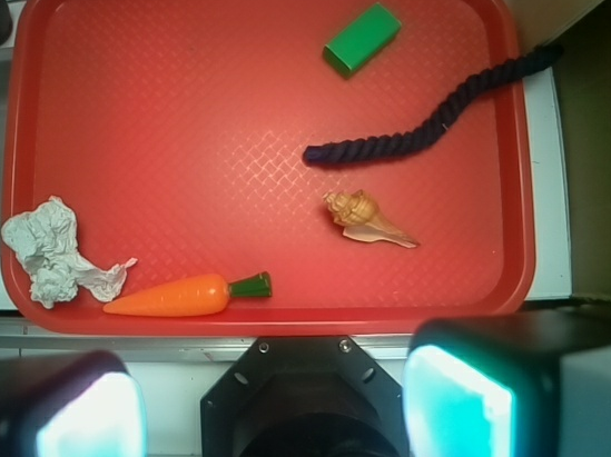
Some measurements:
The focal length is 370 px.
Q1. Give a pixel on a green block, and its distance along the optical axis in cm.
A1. <362, 39>, 29.3 cm

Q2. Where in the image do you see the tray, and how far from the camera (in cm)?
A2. <32, 195>, 26.5 cm

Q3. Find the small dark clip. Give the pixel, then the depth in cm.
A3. I can't find the small dark clip in this picture.

